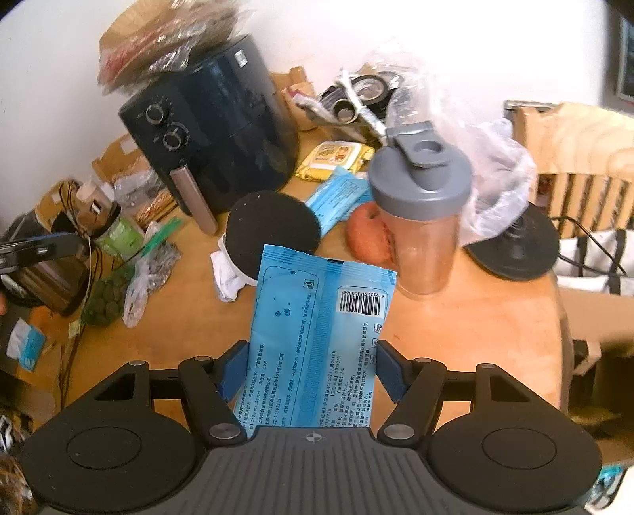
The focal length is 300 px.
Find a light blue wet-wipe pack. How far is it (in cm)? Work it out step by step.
Pixel: (320, 313)
Endpoints: (250, 338), (374, 362)
Apparent span = √((374 − 250)² + (362 − 338)²) = 126 px
Real span ≈ 6.1 cm
Depth = focal length × real span ÷ apparent span = 300 × 6.1 ÷ 126 = 14.5 cm
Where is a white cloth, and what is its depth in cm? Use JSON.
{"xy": [228, 283], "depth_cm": 38.5}
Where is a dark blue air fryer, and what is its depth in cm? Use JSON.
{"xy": [216, 119], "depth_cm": 37.2}
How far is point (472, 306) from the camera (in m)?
0.305
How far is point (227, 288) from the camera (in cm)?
38.6
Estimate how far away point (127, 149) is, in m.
0.769
